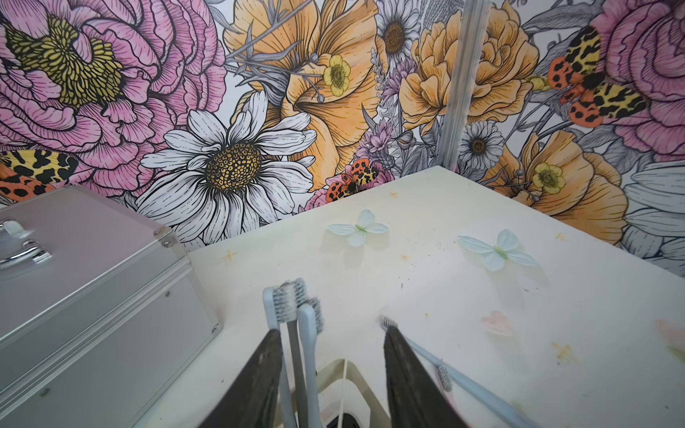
The toothbrush at 500,407 lies ahead of the gripper tips, along the gripper axis, by 2.6 inches.
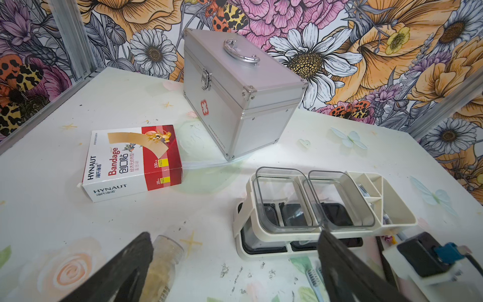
The toothbrush at 314,280 lies ahead of the gripper tips, along the gripper axis, by 3.1 inches.
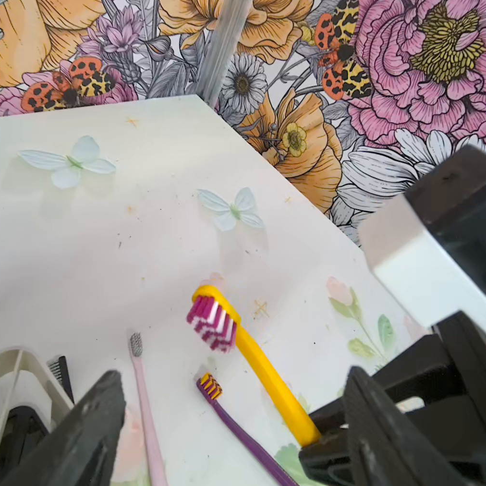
The toothbrush at 155,462 lies ahead of the gripper tips, along the gripper axis, by 3.3 inches.
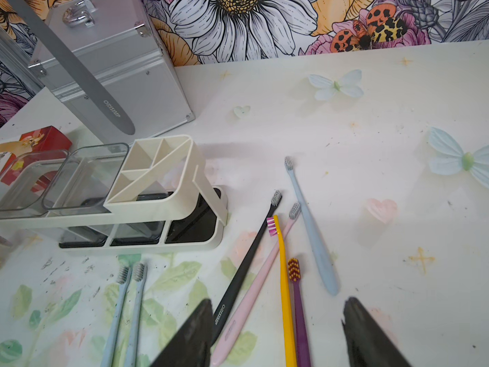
The black toothbrush at 223,308 lies ahead of the gripper tips, along the gripper axis, by 3.9 inches.
